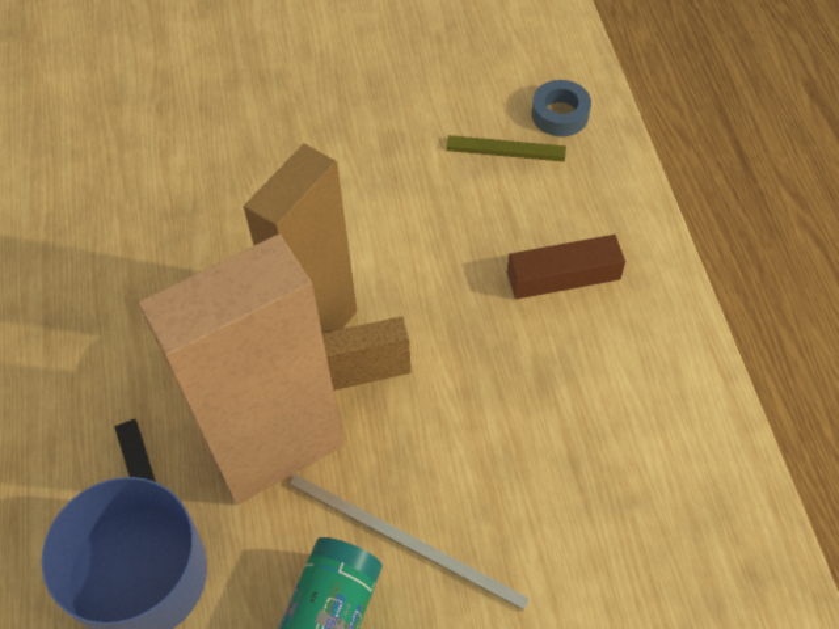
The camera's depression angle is 59°.
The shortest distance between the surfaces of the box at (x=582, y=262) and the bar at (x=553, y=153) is 10.8 cm.
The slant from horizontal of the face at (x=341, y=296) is 90°.
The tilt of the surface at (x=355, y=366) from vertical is 0°.
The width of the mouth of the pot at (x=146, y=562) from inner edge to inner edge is 10.4 cm.
